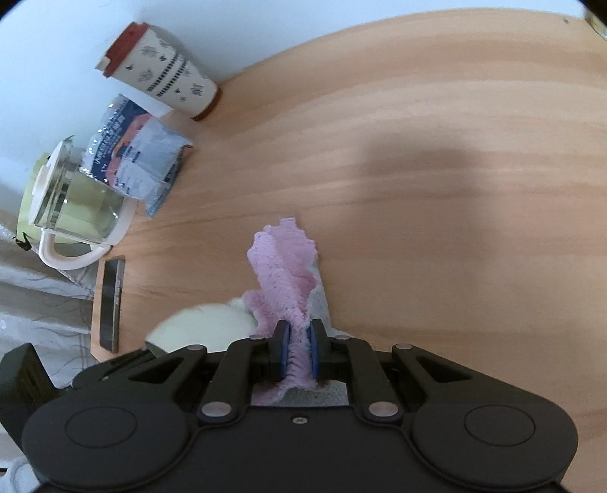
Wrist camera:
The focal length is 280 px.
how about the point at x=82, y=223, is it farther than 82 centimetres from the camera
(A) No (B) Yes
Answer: A
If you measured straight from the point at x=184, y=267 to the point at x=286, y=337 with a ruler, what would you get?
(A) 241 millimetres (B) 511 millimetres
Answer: A
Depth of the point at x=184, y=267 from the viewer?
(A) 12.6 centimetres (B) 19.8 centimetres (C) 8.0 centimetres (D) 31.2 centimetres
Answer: D
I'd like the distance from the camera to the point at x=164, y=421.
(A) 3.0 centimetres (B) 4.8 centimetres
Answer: B
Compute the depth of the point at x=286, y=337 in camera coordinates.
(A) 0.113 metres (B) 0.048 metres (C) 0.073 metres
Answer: A
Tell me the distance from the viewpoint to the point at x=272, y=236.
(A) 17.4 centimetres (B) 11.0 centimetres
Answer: A
